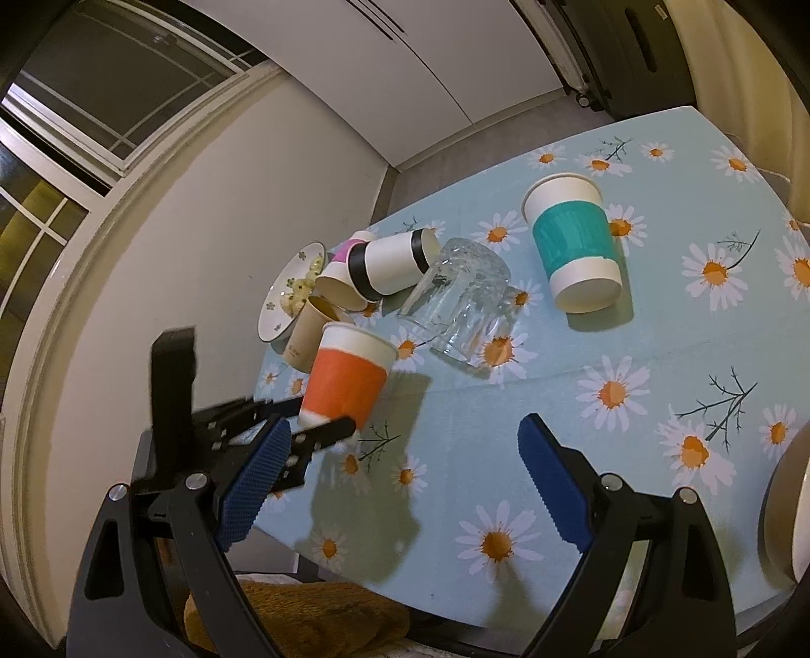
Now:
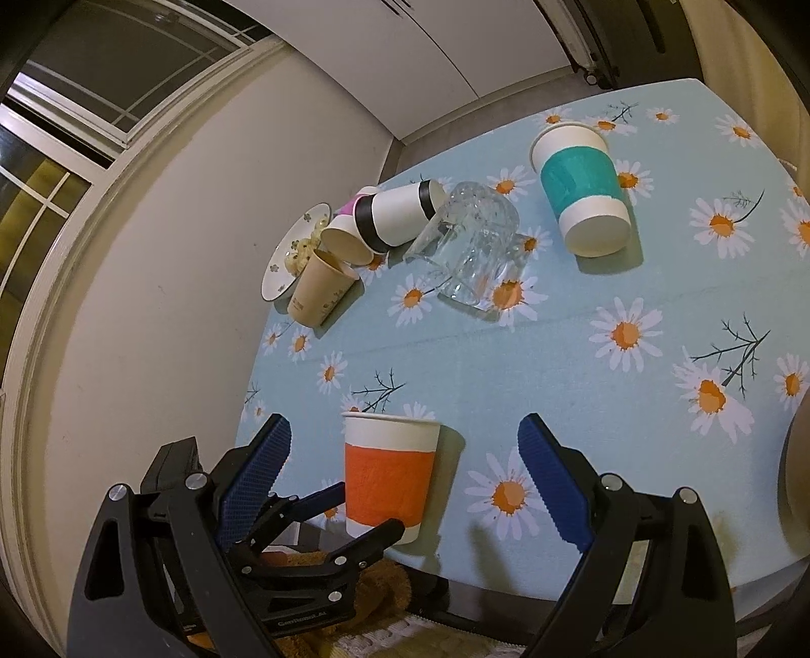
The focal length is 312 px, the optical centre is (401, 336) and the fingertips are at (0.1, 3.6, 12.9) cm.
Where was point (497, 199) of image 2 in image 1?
[488, 255]
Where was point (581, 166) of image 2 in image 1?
[574, 223]
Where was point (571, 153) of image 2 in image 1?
[563, 209]
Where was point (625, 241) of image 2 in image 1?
[616, 298]
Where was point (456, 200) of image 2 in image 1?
[448, 258]
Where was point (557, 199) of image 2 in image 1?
[549, 259]
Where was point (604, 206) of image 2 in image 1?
[595, 267]
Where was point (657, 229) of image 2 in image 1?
[649, 281]
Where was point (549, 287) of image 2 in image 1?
[538, 344]
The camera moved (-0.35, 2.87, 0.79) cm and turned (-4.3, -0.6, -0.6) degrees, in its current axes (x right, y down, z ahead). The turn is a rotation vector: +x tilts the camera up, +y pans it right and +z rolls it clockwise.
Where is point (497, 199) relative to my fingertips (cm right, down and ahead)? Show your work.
Same point in image 1: (488, 255)
Lens distortion: too large to triangulate
Depth by eye ≈ 22.2 cm
Right of the camera ≈ 7.6 cm
Down from the camera ≈ -10.9 cm
From the fingertips = (right, down, depth) - fingertips = (7.6, -10.9, 22.2) - (0.1, 3.6, 12.9) = (7.5, -14.5, 9.3) cm
Would closing now pinch that exact spot? no
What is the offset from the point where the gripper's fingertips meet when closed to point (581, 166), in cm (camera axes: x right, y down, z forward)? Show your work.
Same point in image 1: (574, 223)
Lens distortion: too large to triangulate
Depth by eye ≈ 16.6 cm
Right of the camera ≈ 12.6 cm
Down from the camera ≈ -11.9 cm
From the fingertips = (right, down, depth) - fingertips = (12.6, -11.9, 16.6) - (0.1, 3.6, 12.9) = (12.5, -15.5, 3.7) cm
Would closing now pinch that exact spot? no
